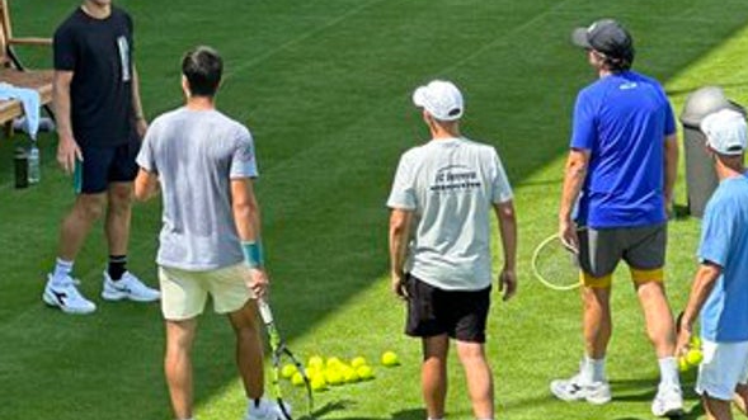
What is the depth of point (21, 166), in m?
18.625
